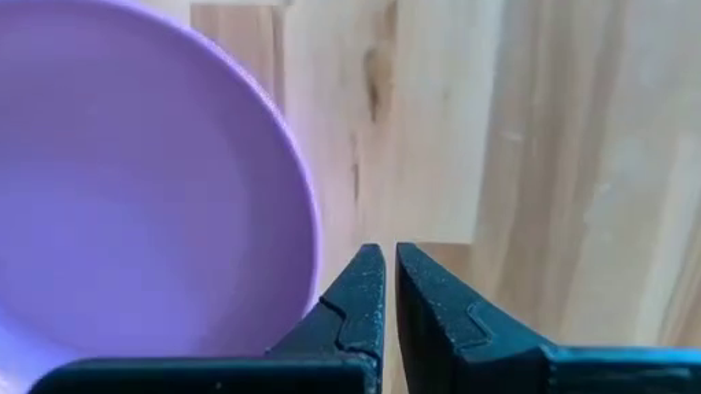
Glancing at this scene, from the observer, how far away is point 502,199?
0.690 ft

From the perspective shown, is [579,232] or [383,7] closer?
[383,7]

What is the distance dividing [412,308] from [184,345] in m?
0.183

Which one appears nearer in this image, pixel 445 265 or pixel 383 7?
pixel 383 7

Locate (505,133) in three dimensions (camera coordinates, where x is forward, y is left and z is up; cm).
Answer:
(20.2, -7.0, 2.9)

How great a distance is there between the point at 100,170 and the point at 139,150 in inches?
0.84

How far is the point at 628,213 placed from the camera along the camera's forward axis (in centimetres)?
21.3

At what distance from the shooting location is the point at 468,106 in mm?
199

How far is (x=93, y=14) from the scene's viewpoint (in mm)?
188

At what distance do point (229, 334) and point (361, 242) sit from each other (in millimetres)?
82

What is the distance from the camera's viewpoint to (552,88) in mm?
197

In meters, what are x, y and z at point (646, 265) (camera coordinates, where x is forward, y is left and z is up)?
(0.220, -0.146, -0.034)

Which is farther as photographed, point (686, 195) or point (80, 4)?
point (686, 195)

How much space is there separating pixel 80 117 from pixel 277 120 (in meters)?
0.090

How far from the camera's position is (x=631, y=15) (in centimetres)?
19.0

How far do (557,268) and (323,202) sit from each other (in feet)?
0.393

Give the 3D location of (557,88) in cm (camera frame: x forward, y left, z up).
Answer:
(19.7, -9.2, 4.8)

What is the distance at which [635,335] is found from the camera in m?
0.230

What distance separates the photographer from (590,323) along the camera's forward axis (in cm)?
22.8

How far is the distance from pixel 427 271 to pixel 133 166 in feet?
0.547

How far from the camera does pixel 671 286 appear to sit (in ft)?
0.729
